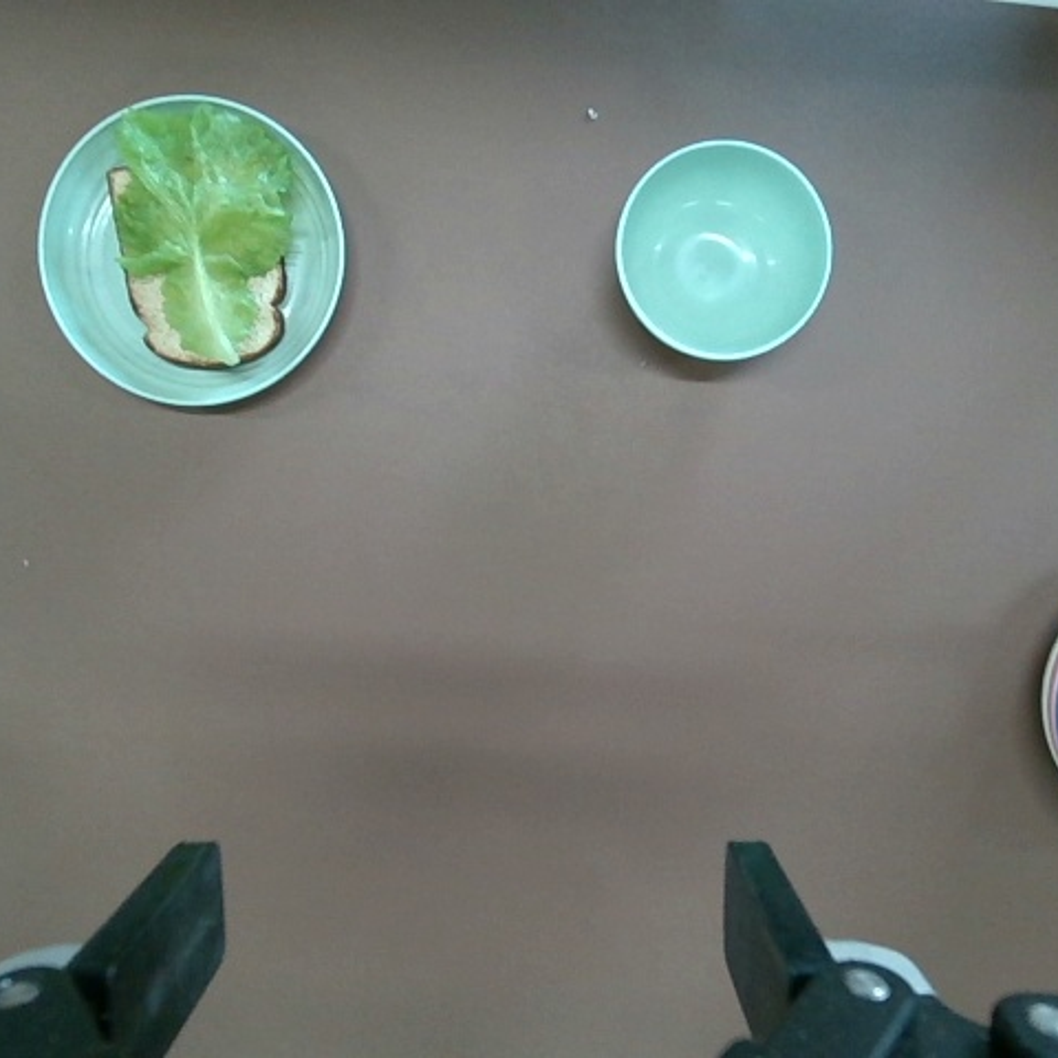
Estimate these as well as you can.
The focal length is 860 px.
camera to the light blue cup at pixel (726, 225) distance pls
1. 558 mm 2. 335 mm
1. 558 mm
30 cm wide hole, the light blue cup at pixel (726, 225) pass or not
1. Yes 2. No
1. Yes
